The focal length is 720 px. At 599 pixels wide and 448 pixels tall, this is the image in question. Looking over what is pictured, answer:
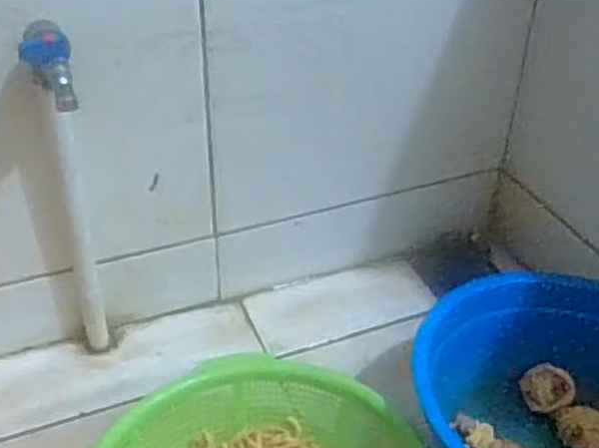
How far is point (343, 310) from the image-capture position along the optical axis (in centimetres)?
86.9

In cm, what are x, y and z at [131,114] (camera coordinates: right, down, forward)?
(-16.0, -10.5, 69.6)

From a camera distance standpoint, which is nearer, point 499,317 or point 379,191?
point 499,317

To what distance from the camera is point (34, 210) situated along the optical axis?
2.352 feet

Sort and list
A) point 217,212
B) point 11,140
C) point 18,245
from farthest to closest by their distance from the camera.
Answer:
point 217,212 > point 18,245 > point 11,140

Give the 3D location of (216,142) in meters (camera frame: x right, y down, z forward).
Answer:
(-0.088, -0.086, 0.768)

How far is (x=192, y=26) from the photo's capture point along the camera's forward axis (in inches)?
26.55

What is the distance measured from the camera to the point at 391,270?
93.8 centimetres

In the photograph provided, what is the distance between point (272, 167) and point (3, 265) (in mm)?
295

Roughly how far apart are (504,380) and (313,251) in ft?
0.898

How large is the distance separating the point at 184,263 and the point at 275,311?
0.127 meters

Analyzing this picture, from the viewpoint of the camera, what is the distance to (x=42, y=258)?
0.750 meters

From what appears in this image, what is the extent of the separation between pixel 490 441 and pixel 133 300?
1.362 feet

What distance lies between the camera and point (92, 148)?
692mm

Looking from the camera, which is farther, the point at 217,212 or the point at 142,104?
the point at 217,212

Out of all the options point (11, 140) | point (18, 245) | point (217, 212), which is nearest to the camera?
point (11, 140)

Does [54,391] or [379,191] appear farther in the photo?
[379,191]

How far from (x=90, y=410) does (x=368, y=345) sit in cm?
31.3

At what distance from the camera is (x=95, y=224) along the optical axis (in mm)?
746

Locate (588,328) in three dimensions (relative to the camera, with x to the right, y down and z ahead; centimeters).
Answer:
(31.2, 11.3, 76.8)

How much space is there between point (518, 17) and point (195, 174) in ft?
1.372

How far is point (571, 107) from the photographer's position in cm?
82.8

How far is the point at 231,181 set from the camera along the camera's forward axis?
80.4 centimetres
